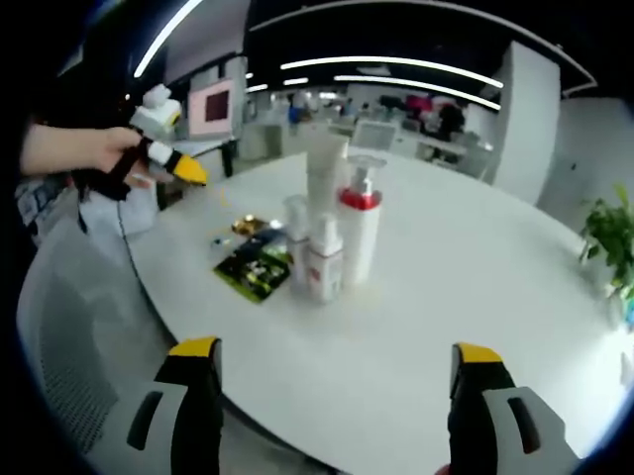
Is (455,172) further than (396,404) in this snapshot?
Yes

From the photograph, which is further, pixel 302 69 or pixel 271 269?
pixel 302 69

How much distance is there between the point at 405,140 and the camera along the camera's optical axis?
200.8 centimetres

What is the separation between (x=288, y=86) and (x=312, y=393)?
5148mm

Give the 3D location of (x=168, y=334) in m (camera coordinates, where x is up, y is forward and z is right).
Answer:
(-0.117, 0.202, -0.214)

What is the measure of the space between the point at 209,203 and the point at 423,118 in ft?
14.573

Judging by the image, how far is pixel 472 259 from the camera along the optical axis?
1.092 ft

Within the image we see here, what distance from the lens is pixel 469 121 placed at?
3.039 metres

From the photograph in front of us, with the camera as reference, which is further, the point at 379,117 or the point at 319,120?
the point at 379,117

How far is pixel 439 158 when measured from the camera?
205.7cm

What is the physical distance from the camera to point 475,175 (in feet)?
5.136

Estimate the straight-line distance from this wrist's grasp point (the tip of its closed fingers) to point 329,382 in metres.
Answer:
0.091

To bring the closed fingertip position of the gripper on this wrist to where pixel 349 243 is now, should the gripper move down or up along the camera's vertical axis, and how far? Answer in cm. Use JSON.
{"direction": "up", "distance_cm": 5.9}

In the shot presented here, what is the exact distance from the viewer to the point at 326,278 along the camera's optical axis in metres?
0.224

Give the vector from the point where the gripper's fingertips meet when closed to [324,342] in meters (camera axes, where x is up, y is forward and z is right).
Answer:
(-0.048, 0.084, -0.017)

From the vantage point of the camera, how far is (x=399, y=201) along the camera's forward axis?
1.686 ft

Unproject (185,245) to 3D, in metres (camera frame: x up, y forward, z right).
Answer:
(0.003, 0.339, -0.278)

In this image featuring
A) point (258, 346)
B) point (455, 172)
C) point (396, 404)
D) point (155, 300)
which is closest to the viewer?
point (396, 404)

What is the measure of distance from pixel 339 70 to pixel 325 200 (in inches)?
189.22

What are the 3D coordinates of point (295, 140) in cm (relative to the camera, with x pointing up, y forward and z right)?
(149.9, 263.5, -47.0)

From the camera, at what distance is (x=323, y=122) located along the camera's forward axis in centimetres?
252.1

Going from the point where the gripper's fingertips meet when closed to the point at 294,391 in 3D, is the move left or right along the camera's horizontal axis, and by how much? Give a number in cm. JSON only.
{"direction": "left", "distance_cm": 4.5}

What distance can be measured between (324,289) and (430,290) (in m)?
0.157

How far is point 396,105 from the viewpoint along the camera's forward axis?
3.467 metres

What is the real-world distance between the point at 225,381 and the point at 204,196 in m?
0.532

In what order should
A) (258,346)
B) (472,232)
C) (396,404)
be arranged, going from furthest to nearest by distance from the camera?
(472,232) → (258,346) → (396,404)

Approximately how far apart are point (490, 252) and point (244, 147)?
3.861 metres
